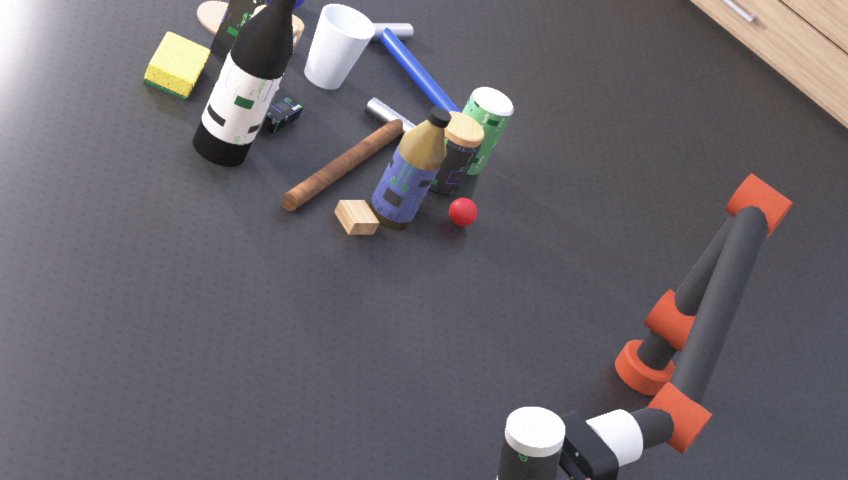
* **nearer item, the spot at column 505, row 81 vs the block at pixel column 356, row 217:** The block at pixel column 356, row 217.
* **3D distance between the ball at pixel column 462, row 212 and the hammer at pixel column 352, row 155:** 0.2 meters.
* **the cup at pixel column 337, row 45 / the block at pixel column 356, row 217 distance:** 0.3 meters.
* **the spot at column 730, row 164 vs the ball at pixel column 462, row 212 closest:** The ball at pixel column 462, row 212.
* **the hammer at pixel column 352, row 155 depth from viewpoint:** 2.5 meters.
